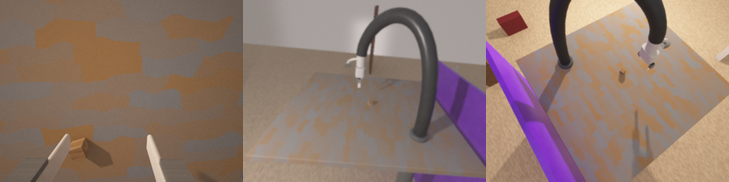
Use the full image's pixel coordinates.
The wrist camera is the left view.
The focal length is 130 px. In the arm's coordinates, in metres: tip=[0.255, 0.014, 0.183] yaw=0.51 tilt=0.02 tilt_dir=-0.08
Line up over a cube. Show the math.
Cube: pixel (79, 150)
Where the gripper would land: (112, 104)
Gap right in the image ≈ -0.054 m
Gap up in the image ≈ -0.070 m
Image right, in the arm's axes = (cos(yaw), sin(yaw)) = (cos(0.51), sin(0.51)) = (0.873, 0.488)
Image up, in the arm's axes = (-sin(yaw), cos(yaw)) = (-0.488, 0.873)
Move = gap right × image right + gap up × image up = -0.054 × (0.873, 0.488) + (-0.070) × (-0.488, 0.873) = (-0.013, -0.087) m
Goal = tip + move = (0.255, 0.014) + (-0.013, -0.087) = (0.242, -0.073) m
Distance to move = √((-0.013)² + (-0.087)²) = 0.088 m
Already lined up (within 0.02 m)? 0.088 ≥ 0.02, so no
